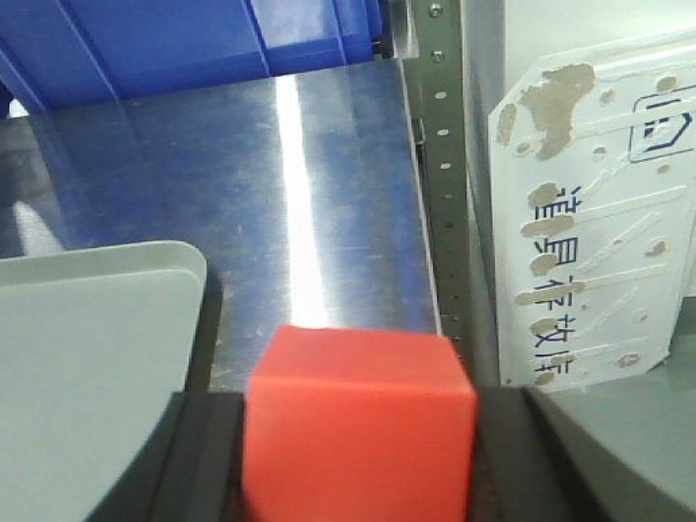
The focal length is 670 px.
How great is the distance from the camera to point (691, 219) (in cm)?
93.2

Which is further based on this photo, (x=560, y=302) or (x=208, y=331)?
(x=560, y=302)

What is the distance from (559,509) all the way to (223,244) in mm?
351

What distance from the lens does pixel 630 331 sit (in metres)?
1.079

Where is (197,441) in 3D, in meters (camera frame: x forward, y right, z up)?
(0.096, -0.021, -0.026)

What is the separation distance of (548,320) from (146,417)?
81.4 cm

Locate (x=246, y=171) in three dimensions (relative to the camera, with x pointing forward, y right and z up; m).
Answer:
(0.466, -0.071, 0.062)

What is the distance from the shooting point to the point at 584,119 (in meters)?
0.806

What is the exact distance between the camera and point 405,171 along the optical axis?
43.7 cm

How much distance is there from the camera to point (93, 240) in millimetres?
442

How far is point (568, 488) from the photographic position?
88 millimetres

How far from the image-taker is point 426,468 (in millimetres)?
97

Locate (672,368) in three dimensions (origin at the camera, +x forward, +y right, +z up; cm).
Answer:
(116.4, 56.0, -18.6)

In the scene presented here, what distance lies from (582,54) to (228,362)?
0.587m

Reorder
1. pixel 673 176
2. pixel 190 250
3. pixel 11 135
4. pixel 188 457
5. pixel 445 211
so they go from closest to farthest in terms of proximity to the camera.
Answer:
pixel 188 457 < pixel 190 250 < pixel 11 135 < pixel 445 211 < pixel 673 176

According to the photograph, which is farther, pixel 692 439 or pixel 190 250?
pixel 692 439

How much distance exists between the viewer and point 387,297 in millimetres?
368

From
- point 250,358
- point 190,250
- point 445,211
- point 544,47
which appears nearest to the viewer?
point 250,358

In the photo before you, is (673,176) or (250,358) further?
(673,176)

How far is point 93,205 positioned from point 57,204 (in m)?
0.030

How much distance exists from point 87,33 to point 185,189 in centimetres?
16.7

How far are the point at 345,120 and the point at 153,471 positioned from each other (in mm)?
421

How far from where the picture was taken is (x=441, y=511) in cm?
9.8
